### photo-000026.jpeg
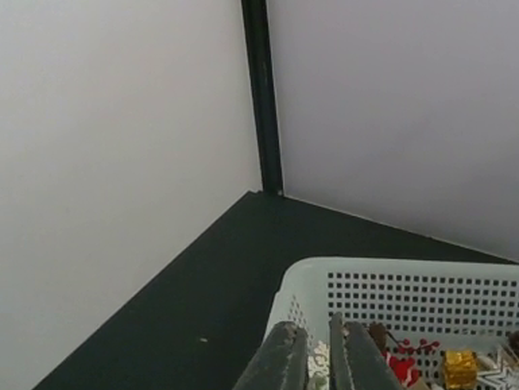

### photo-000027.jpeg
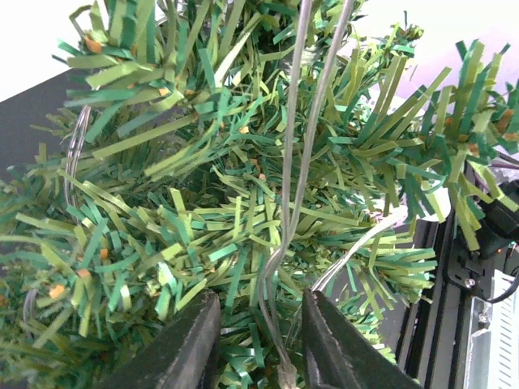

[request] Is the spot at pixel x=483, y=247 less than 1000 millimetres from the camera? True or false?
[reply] True
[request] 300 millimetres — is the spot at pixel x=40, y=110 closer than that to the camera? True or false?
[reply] False
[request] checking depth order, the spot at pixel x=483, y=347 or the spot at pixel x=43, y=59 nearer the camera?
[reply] The spot at pixel x=483, y=347
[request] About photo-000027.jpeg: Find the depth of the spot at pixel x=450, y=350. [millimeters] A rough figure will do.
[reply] ~423 millimetres
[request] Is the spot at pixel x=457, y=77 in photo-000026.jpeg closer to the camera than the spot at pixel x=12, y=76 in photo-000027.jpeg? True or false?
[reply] False
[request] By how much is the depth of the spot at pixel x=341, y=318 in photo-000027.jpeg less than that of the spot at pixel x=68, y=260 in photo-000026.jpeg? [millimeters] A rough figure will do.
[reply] 602 millimetres
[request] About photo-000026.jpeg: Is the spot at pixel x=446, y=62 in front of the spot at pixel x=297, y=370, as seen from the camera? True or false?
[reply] False
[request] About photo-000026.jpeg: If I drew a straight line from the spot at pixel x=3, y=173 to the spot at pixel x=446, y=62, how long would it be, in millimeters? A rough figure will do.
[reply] ~568 millimetres
